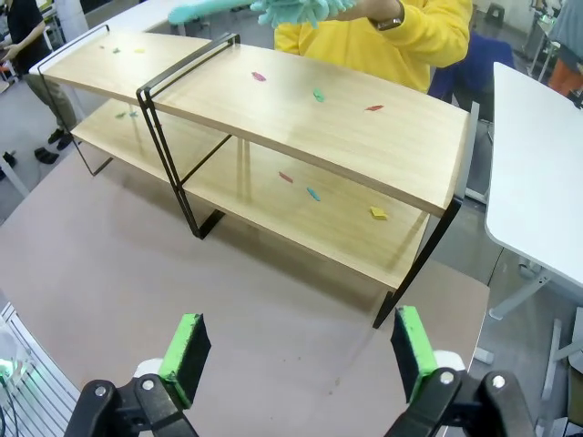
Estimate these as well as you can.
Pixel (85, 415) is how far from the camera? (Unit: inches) Somewhere near 3 in.
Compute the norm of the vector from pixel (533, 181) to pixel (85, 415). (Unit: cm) Estimated: 108 cm.
